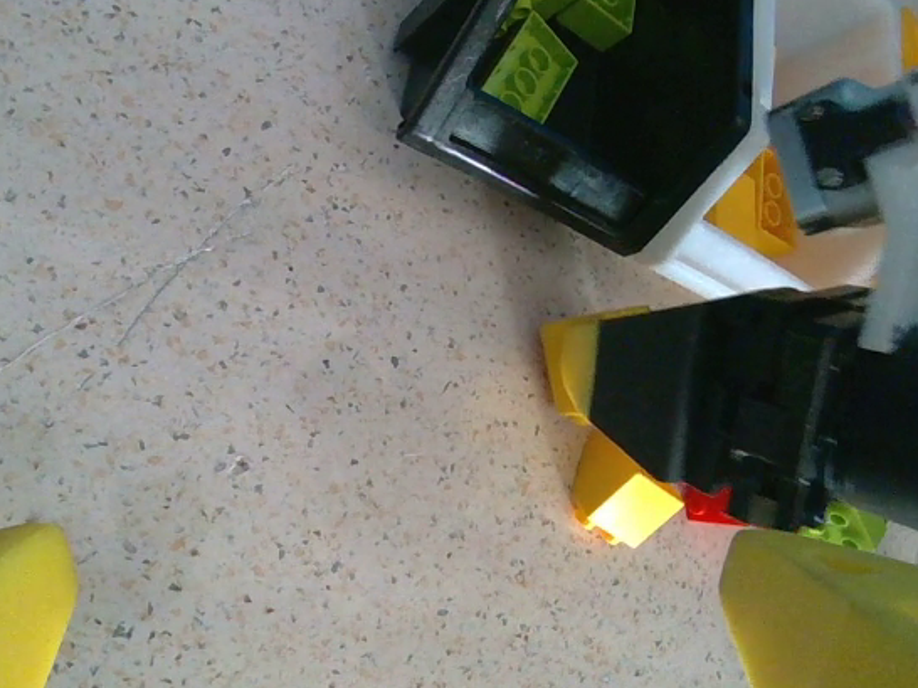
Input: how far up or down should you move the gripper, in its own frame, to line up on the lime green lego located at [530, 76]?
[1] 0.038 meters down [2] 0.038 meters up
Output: [2] 0.038 meters up
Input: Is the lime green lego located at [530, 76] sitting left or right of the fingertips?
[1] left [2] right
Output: [2] right
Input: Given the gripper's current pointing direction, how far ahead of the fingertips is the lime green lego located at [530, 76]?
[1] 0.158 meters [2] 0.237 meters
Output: [2] 0.237 meters
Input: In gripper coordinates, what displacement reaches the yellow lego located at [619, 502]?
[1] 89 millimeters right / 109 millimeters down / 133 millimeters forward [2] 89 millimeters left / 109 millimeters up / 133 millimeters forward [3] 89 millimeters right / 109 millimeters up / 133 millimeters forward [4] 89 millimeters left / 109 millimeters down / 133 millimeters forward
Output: [1] 89 millimeters right / 109 millimeters down / 133 millimeters forward
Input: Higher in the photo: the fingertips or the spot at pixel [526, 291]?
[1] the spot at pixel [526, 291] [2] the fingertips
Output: [1] the spot at pixel [526, 291]
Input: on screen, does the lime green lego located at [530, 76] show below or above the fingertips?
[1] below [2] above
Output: [2] above
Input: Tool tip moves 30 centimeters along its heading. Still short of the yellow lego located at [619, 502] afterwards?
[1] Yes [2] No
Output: [2] No
